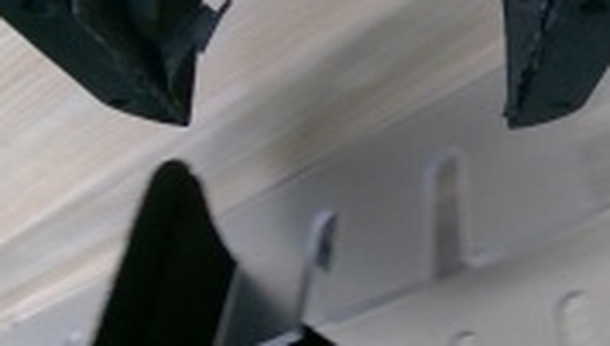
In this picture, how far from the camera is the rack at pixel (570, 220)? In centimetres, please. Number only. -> 14.1
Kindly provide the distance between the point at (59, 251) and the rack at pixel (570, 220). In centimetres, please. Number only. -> 20.7
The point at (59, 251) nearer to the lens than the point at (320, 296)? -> No
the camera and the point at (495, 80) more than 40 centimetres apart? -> No
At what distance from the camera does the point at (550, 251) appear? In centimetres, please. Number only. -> 22.9
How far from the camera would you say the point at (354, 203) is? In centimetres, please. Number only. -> 20.3
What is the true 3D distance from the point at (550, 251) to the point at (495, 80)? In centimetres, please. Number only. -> 6.5
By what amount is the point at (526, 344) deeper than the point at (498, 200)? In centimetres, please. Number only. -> 5.3
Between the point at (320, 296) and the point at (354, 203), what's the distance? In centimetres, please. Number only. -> 3.0
